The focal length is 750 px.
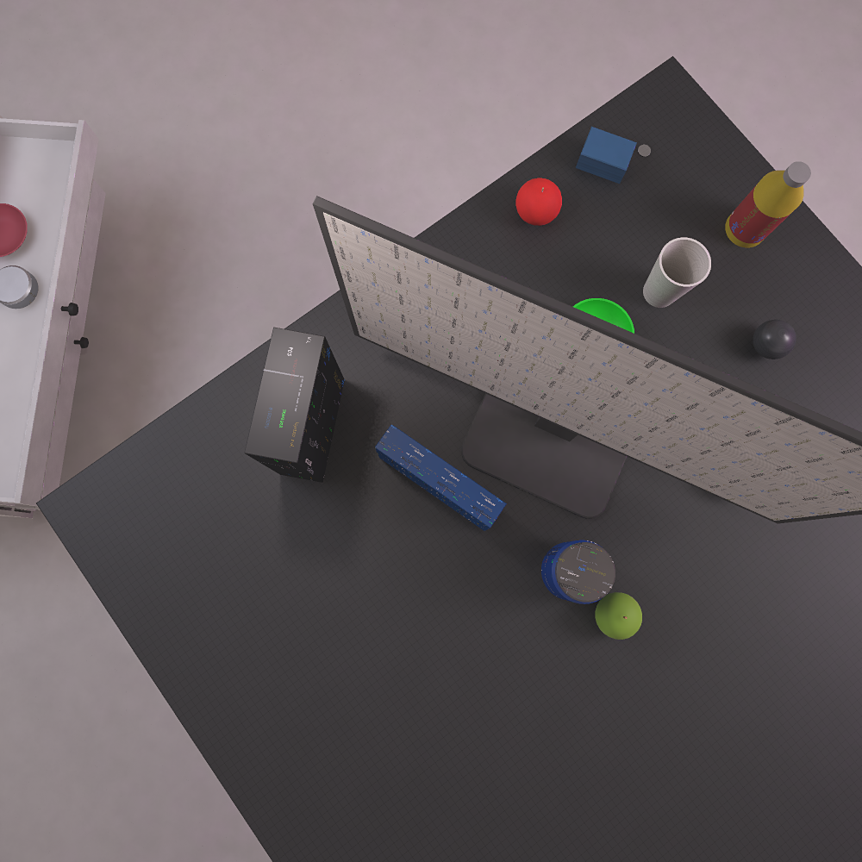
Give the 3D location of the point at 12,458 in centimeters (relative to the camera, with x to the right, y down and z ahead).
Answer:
(-84.7, 5.5, 151.0)

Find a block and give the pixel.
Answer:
(606, 155)

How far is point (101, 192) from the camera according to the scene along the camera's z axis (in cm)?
186.6

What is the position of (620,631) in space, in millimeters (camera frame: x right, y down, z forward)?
(247, 262, 976)

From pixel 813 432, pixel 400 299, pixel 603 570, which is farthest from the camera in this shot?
pixel 603 570

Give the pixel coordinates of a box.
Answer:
(439, 478)

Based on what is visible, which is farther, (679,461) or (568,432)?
(568,432)

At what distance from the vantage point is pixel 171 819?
5.668 ft

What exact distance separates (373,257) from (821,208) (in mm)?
1771

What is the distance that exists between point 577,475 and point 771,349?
1.067 feet

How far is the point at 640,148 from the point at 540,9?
1209mm

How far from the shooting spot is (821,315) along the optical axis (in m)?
1.107

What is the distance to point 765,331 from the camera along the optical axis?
105.4 cm

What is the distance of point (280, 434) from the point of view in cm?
85.7

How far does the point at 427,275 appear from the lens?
0.662m

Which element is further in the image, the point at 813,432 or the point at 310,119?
the point at 310,119

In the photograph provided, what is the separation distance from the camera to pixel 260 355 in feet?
3.584

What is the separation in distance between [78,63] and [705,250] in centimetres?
187.9

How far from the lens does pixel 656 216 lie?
1133 millimetres
